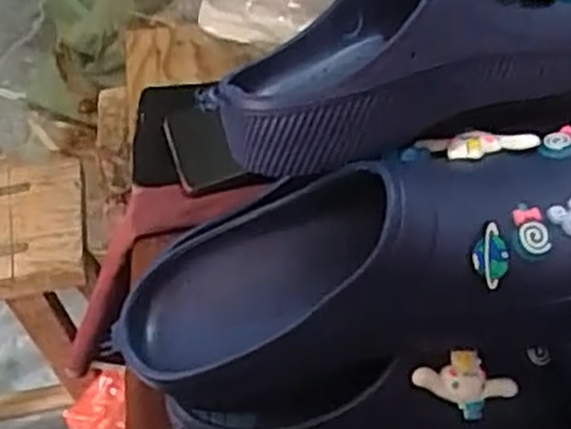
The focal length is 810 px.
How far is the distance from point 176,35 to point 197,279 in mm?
395

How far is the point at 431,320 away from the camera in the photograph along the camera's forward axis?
0.389m

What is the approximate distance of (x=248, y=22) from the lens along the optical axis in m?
0.696

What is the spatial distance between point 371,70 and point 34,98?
1.662m

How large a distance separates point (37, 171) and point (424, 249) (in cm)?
63.3

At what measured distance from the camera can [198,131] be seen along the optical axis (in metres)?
0.633

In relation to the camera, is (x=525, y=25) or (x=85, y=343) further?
(x=85, y=343)

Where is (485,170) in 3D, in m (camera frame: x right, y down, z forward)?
(0.100, -0.022, 0.406)

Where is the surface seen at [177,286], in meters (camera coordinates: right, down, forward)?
(-0.061, 0.041, 0.459)

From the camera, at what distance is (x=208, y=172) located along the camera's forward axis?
2.036ft

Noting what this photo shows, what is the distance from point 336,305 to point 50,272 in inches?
19.23

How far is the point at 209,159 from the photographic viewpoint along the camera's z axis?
0.622m

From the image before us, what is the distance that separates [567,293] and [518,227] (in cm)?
3.8

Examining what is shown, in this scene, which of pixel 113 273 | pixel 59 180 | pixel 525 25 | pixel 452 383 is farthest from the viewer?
pixel 59 180

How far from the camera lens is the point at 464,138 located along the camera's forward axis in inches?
16.36

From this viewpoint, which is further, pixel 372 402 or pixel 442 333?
pixel 372 402

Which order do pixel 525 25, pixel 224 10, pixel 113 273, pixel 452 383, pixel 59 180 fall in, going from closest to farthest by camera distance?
1. pixel 525 25
2. pixel 452 383
3. pixel 113 273
4. pixel 224 10
5. pixel 59 180

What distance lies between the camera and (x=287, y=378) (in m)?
0.432

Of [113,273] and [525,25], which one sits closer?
[525,25]

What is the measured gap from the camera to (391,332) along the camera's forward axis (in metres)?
0.399

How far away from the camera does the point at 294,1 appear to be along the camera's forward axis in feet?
2.187

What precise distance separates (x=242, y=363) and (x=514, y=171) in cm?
16.6

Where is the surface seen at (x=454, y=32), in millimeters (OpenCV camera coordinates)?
(80, -86, 383)
